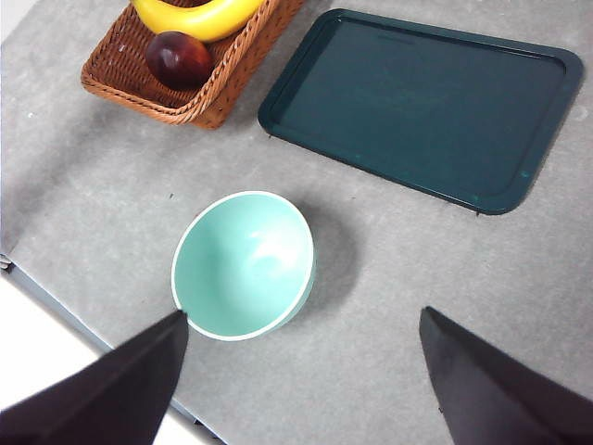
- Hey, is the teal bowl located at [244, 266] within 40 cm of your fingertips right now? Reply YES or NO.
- YES
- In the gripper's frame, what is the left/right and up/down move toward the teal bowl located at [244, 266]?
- left: 5.4 cm, down: 10.0 cm
